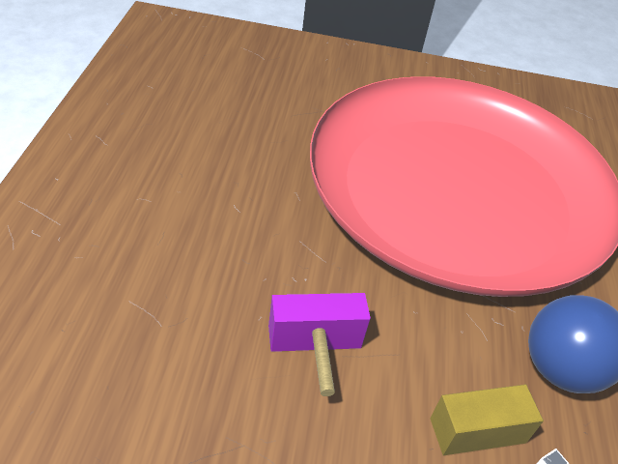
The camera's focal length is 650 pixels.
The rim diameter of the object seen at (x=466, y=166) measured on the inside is 11 inches.
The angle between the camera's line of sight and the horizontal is 46 deg.
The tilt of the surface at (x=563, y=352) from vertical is 27 deg.
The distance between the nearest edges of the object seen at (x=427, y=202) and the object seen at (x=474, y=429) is 3 inches.
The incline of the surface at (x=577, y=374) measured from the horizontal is 78 deg.
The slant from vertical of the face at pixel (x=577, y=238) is 71 deg.
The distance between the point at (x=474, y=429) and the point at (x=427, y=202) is 9 inches.
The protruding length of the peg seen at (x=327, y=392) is 2 inches.
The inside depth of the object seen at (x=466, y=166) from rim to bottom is 1 inch.
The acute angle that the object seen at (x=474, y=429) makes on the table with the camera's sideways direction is 11 deg.
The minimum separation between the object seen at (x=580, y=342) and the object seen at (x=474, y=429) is 1 inch.
